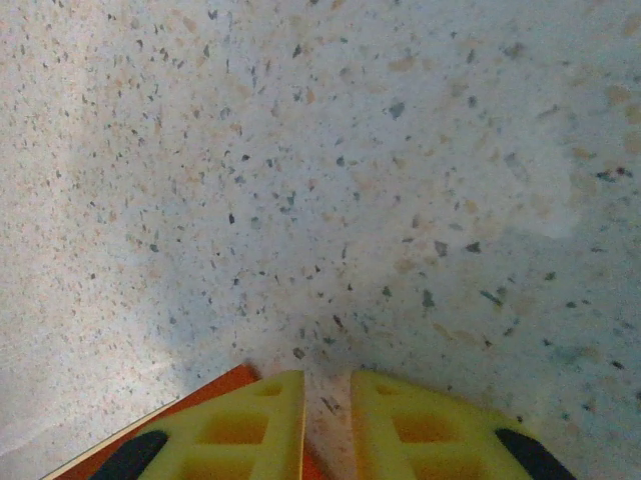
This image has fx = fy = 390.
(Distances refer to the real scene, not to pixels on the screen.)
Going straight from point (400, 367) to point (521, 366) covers 2.5 cm.
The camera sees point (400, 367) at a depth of 8.4 cm.
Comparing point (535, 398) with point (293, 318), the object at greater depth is point (293, 318).
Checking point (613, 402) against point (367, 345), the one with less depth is point (613, 402).
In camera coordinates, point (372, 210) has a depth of 8.0 cm.
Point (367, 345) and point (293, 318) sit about 2.2 cm from each other.
